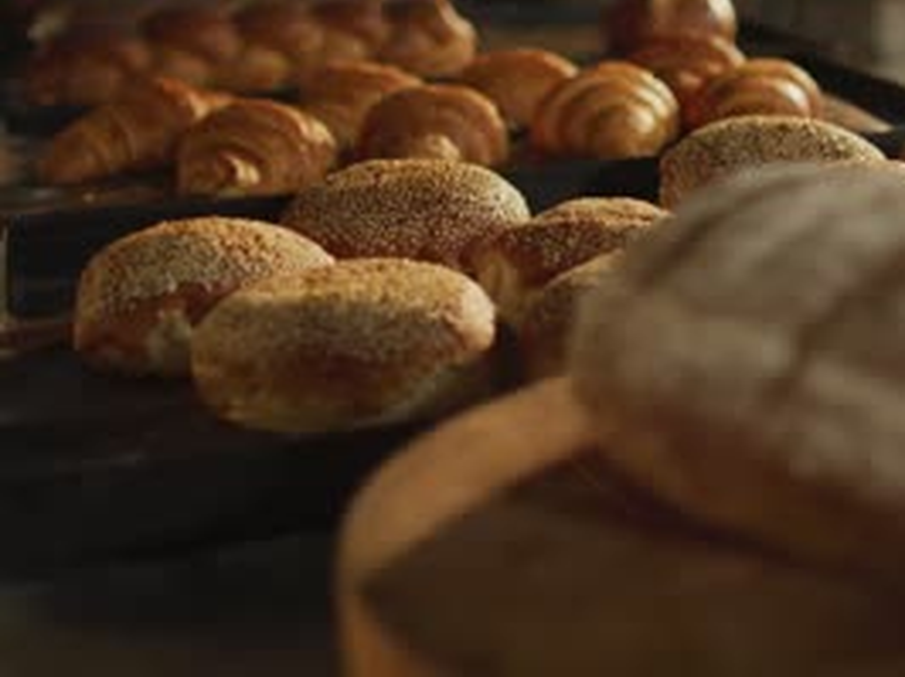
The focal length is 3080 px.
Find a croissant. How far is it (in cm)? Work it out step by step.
Position in the image: (127, 134)
Opposite edges: (39, 175), (229, 96)
Apparent size = √((229 − 39)² + (175 − 96)²) = 206 px
Physical size ≈ 12.0 cm
Distance from the camera = focal length × physical size ÷ apparent size = 3080 × 12.0 ÷ 206 = 179.4 cm
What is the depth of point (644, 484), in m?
0.954
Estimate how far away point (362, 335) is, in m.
1.154
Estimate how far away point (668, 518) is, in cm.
95.2
